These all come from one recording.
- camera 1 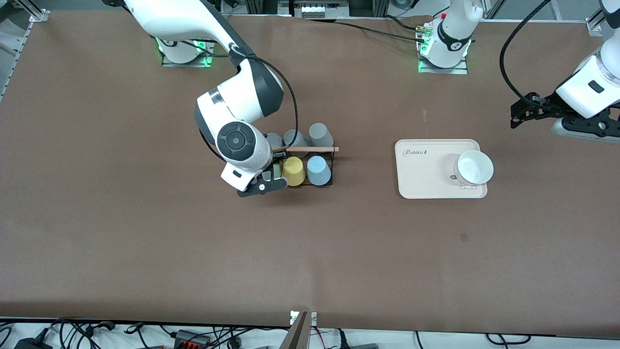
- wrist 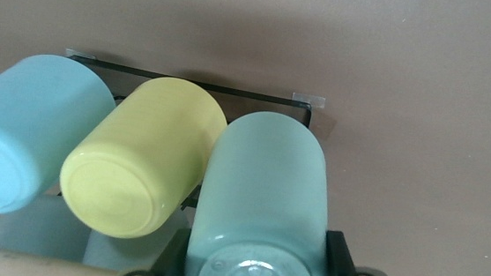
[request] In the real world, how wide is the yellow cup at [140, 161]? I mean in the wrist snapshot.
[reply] roughly 6.1cm
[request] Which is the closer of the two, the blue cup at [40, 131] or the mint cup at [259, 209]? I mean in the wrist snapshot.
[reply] the mint cup
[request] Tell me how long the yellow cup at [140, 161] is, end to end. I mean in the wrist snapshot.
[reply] roughly 10.1cm
